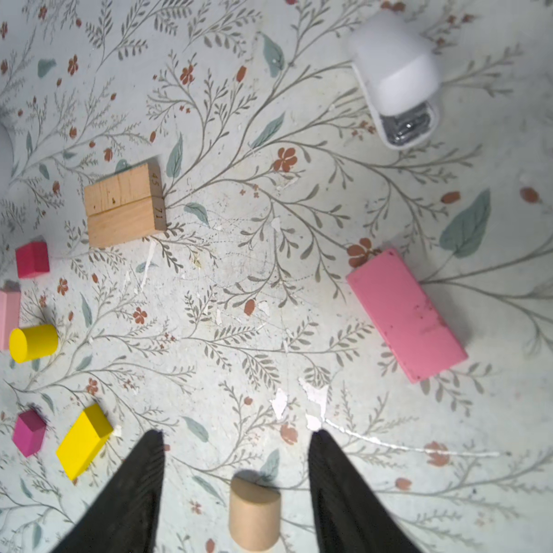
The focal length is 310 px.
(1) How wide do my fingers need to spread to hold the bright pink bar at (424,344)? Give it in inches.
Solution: 1.1 inches
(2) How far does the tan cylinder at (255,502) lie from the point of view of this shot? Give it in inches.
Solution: 7.7 inches
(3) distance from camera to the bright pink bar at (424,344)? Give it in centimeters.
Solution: 15.2 centimeters
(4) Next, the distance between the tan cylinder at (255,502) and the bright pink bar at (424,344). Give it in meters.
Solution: 0.138 meters
